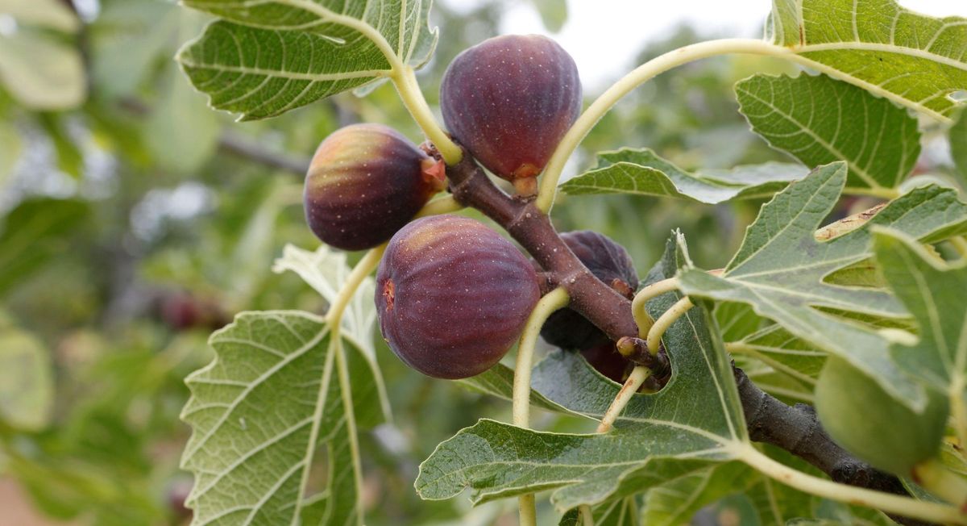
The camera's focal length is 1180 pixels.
Prompt: Distance from the ripe fig seen at (454,297) to the pale green stem seen at (628,87), in cm? Round it. Don't use digits.
Response: Nine centimetres.

Prompt: Is the distance from the camera to the green leaf seen at (619,452) smaller than the distance from the camera to the pale green stem seen at (628,87)? (Y/N)
Response: Y.

Prompt: How far is the green leaf seen at (619,452) from the spot at pixel (749,266), in cm? Round it. Don't use digits.
Response: Six centimetres.

